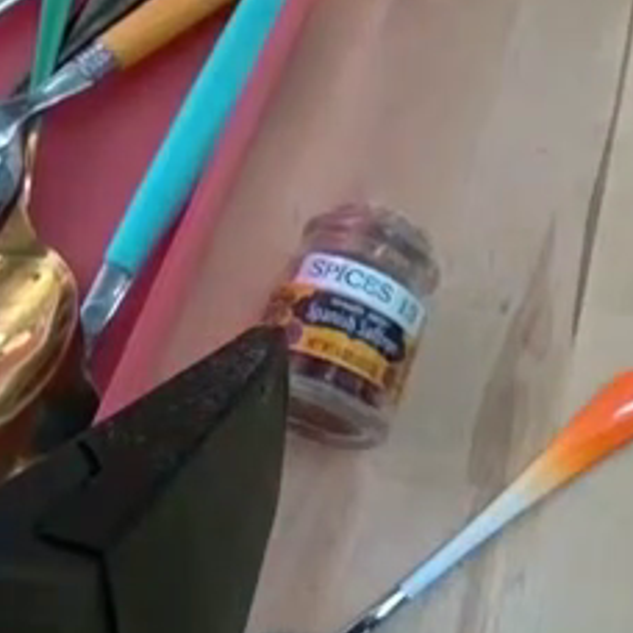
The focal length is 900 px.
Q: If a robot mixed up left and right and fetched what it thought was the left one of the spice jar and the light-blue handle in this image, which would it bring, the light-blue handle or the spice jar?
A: The spice jar.
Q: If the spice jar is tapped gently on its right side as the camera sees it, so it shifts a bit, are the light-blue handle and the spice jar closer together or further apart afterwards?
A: Closer together.
